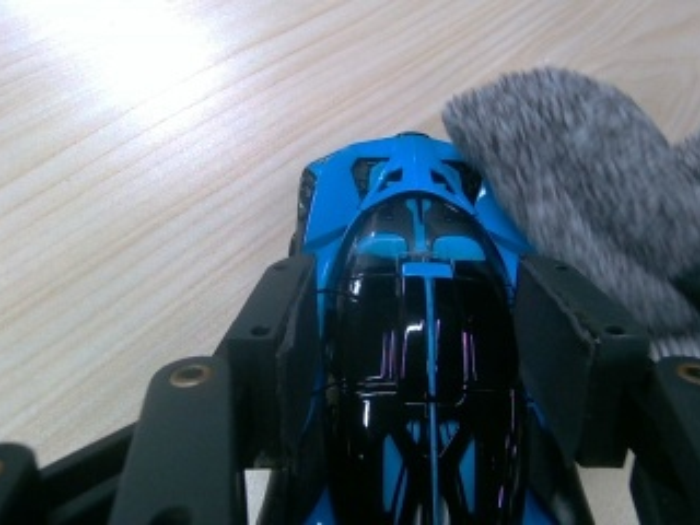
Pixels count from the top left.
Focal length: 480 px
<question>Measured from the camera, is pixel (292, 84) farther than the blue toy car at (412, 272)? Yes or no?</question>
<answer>Yes.</answer>
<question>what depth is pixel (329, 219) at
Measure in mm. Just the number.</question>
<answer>114</answer>
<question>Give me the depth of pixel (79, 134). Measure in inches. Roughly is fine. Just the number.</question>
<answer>7</answer>
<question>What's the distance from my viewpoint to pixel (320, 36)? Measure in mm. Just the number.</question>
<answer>203</answer>
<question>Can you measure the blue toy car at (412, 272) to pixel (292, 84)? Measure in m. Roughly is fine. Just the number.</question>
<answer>0.12</answer>
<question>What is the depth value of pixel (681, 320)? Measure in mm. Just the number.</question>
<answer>114</answer>
